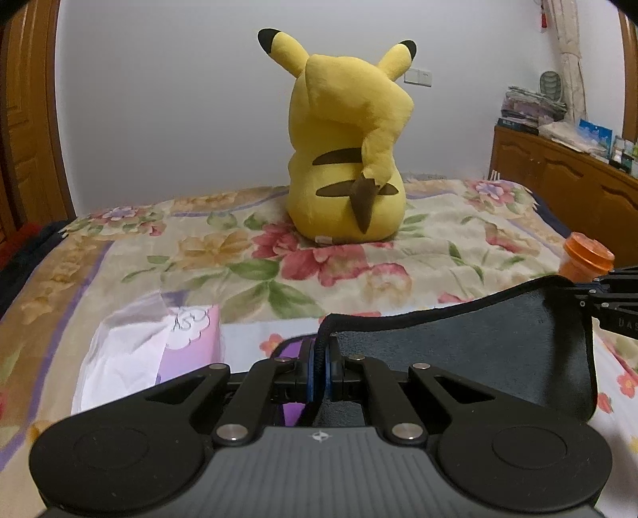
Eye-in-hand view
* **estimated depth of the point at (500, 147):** 58 in
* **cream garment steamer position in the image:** Not in this picture
